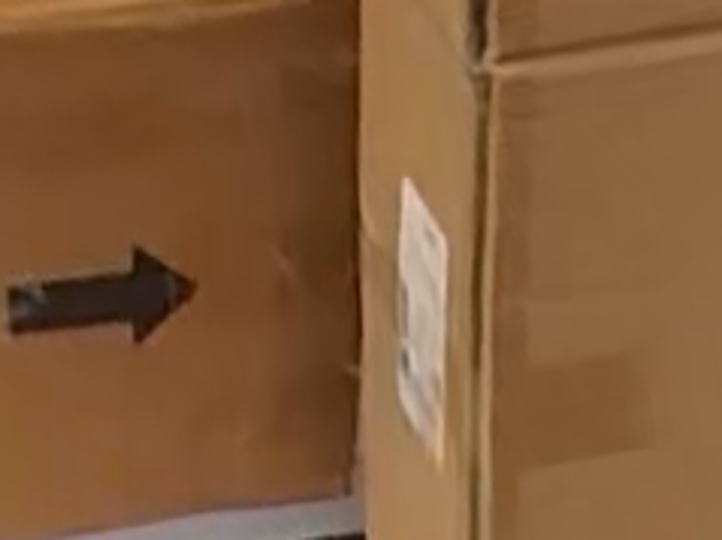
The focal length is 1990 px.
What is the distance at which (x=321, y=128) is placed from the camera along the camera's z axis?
1.09 metres

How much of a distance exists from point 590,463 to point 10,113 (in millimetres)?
351

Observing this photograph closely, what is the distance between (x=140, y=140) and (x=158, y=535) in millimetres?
270

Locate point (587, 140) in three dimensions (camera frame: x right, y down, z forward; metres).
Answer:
(0.092, -0.053, 0.820)

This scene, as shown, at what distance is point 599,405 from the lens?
88.0 centimetres

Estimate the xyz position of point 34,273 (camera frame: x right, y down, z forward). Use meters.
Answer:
(-0.176, 0.002, 1.067)

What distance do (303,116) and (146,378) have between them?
0.18 meters

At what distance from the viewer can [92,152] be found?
1.04 m

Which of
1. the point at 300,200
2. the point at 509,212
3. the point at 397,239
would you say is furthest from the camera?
the point at 300,200

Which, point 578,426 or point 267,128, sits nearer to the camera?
point 578,426

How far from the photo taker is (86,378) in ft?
3.65

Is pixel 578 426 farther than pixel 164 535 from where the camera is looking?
No

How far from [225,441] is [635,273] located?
37.9 centimetres

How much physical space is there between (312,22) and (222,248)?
0.13 m

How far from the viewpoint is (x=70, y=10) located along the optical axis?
3.309 ft

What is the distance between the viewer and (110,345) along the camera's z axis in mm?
1107

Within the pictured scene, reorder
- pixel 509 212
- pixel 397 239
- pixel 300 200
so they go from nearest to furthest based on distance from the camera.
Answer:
pixel 509 212
pixel 397 239
pixel 300 200

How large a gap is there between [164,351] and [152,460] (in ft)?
0.24

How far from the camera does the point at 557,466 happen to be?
35.36 inches

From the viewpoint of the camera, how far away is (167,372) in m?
1.13

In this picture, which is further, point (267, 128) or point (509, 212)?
point (267, 128)

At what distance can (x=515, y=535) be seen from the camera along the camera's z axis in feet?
3.02

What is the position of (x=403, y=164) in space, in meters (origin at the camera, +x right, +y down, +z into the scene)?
(0.019, -0.049, 0.922)
